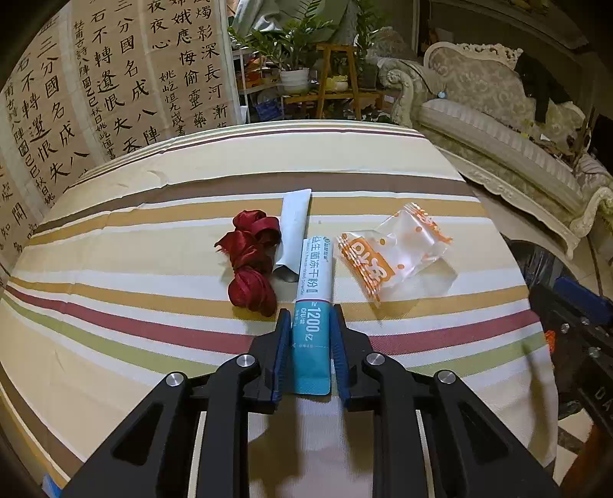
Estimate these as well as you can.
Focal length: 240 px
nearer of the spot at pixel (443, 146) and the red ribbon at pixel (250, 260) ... The red ribbon at pixel (250, 260)
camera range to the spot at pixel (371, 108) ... 218.6cm
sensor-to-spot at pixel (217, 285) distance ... 14.3cm
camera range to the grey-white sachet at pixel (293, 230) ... 15.6cm
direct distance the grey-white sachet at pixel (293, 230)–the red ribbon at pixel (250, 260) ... 4.1cm
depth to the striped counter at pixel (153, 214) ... 19.4cm
